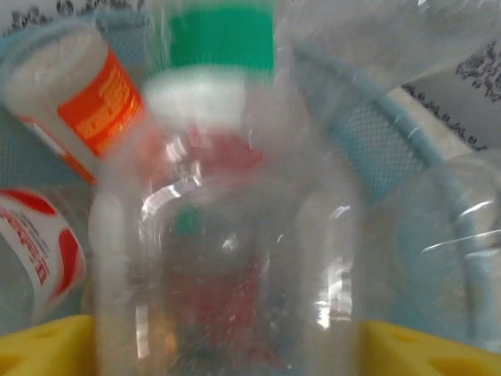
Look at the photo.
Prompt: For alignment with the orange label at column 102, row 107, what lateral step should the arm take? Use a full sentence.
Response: The lateral shift required before the jaws line up with the orange label at column 102, row 107 is 60 millimetres left.

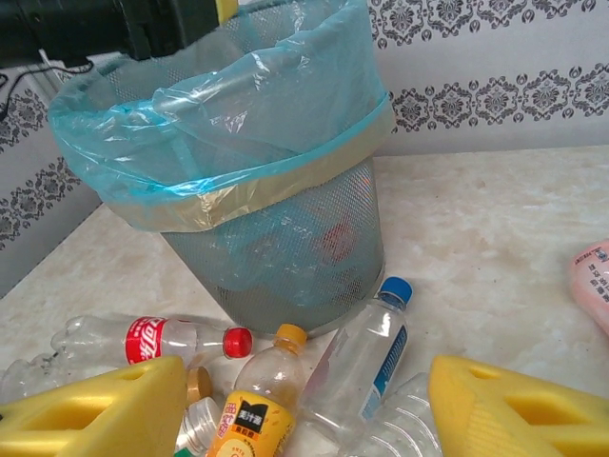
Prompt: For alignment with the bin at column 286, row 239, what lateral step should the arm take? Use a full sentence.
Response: The lateral shift required before the jaws line up with the bin at column 286, row 239 is 14 millimetres left.

